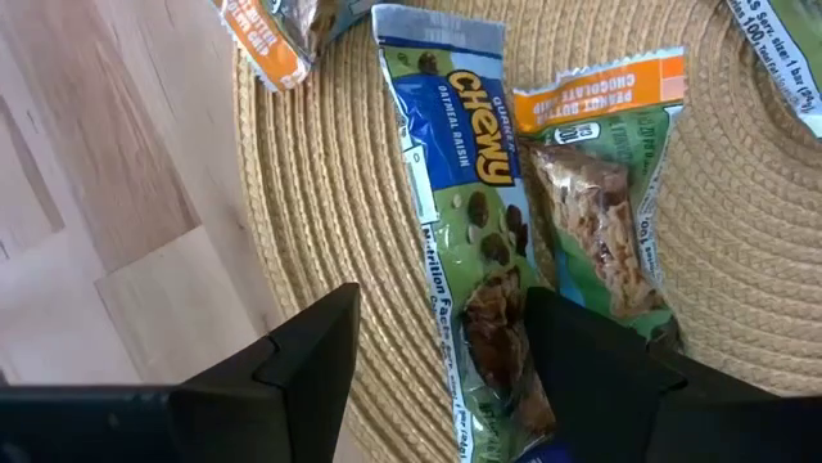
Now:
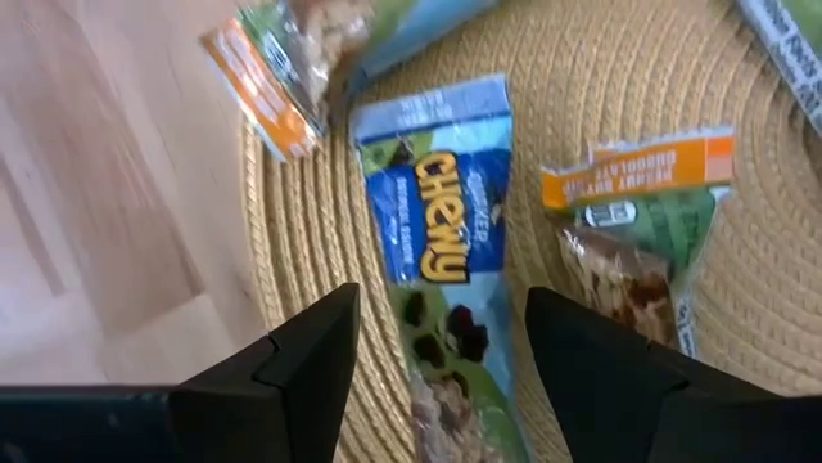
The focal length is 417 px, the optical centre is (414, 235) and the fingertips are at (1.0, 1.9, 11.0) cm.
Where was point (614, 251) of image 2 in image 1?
[580, 164]
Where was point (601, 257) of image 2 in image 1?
[569, 170]
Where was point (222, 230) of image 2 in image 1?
[217, 167]
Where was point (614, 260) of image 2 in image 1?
[580, 172]
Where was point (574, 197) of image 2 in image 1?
[544, 118]
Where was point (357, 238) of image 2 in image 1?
[345, 170]
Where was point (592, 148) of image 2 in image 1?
[560, 75]
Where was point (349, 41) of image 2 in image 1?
out of view
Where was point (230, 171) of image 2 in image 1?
[227, 109]
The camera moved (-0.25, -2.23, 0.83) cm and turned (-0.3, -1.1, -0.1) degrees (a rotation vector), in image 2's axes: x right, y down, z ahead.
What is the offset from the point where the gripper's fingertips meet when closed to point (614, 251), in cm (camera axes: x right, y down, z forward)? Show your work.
Same point in image 1: (580, 164)
Lens distortion: small
Corrected for the turn = (580, 164) rotated by (0.3, 1.1, 0.1) degrees = (590, 161)
Shift in y = 161 − 251 = -90 px
Pixels from centre = 161 − 235 = -74 px
Depth = (focal length × move down − pixels from centre × move ahead) ÷ shift = (417 × (-2.23) − (-74) × 0.83) ÷ (-90) = (-929.91 − (-61.42)) ÷ (-90) = -868.49 ÷ (-90) = 9.6 cm
Right of the camera = (x − centre x) × depth ÷ focal length = (614 − 414) × 9.6 ÷ 417 = 4.6 cm
Down from the camera = (y − centre y) × depth ÷ focal length = (251 − 235) × 9.6 ÷ 417 = 0.4 cm
Offset = (right, down, depth) − fingertips = (4.6, 0.4, 9.6) − (1.0, 1.9, 11.0) = (3.6, -1.5, -1.4) cm
Is that point where the fingertips would close? no
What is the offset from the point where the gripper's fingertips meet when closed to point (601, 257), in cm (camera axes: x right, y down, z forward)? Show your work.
Same point in image 1: (569, 170)
Lens distortion: small
Corrected for the turn = (569, 170) rotated by (0.3, 1.1, 0.1) degrees = (578, 168)
Shift in y = 168 − 257 = -89 px
Pixels from centre = 168 − 235 = -67 px
Depth = (focal length × move down − pixels from centre × move ahead) ÷ shift = (417 × (-2.23) − (-67) × 0.83) ÷ (-89) = (-929.91 − (-55.61)) ÷ (-89) = -874.3 ÷ (-89) = 9.8 cm
Right of the camera = (x − centre x) × depth ÷ focal length = (601 − 414) × 9.8 ÷ 417 = 4.4 cm
Down from the camera = (y − centre y) × depth ÷ focal length = (257 − 235) × 9.8 ÷ 417 = 0.5 cm
Offset = (right, down, depth) − fingertips = (4.4, 0.5, 9.8) − (1.0, 1.9, 11.0) = (3.4, -1.4, -1.2) cm
Is that point where the fingertips would close? maybe
